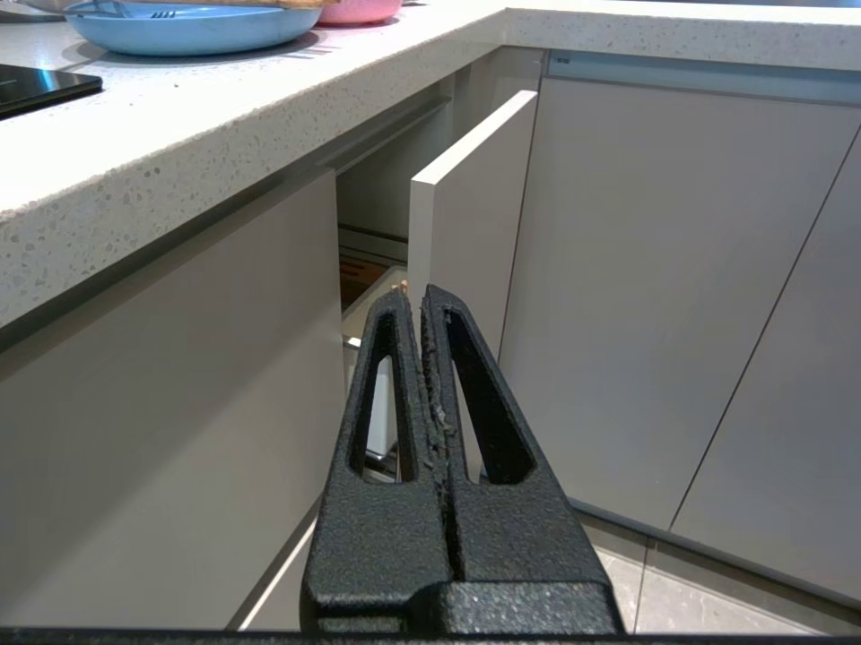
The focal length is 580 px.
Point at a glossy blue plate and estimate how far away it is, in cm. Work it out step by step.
Location: (198, 30)
Edge pixels: (73, 27), (303, 33)
Size in pixels = sqrt((303 - 73)**2 + (33 - 27)**2) = 230 px
Real size ~ 16.1 cm
Depth = focal length * real size / size in pixels = 580 * 16.1 / 230 = 40.6 cm
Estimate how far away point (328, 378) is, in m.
0.54
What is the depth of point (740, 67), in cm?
58.4
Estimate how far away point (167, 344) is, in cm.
32.9
